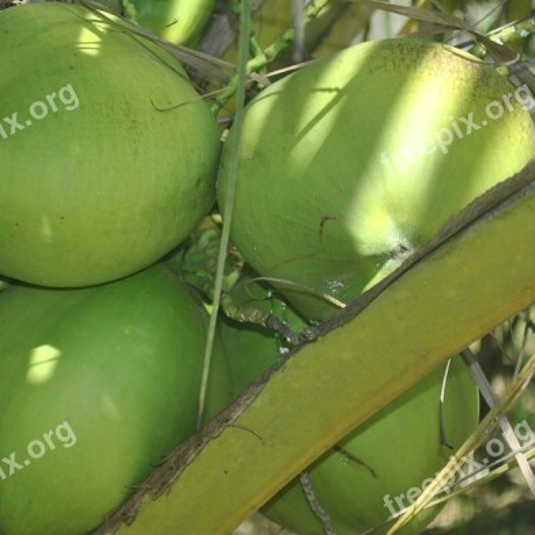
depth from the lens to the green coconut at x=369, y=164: 1.23 m
